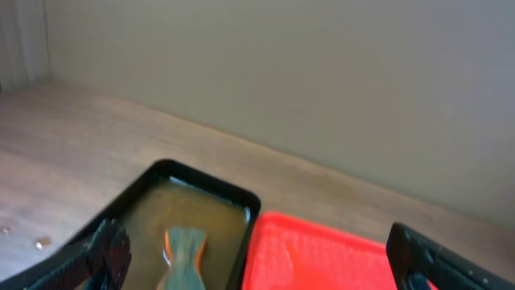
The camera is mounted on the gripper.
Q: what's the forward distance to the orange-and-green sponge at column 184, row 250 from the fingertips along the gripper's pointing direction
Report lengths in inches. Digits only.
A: 6.2
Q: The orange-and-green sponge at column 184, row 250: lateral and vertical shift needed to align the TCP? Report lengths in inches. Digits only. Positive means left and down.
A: [3.5, 7.1]
